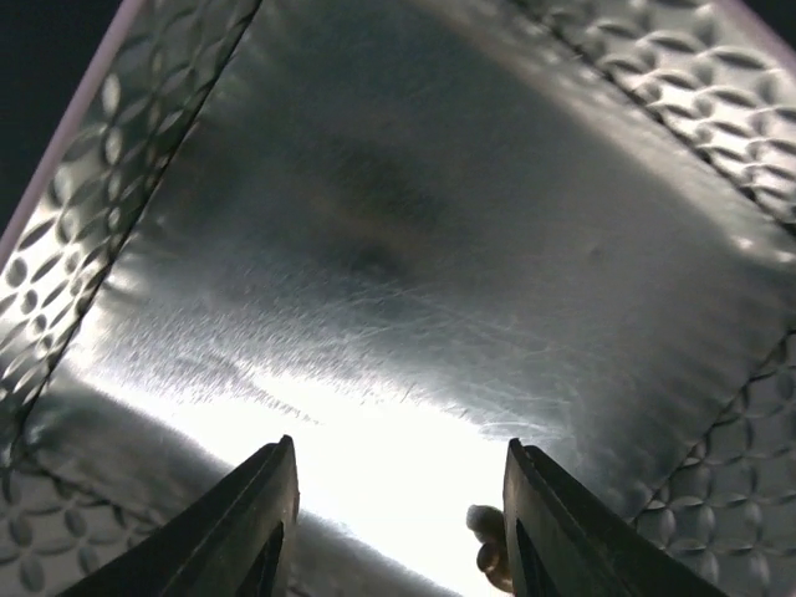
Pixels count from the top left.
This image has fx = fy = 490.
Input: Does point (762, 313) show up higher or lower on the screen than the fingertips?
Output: higher
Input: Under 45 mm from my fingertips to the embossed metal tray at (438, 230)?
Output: no
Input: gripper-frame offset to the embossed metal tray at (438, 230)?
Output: right: 9 mm; up: 31 mm; forward: 57 mm
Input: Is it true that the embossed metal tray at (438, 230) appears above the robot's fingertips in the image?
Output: yes
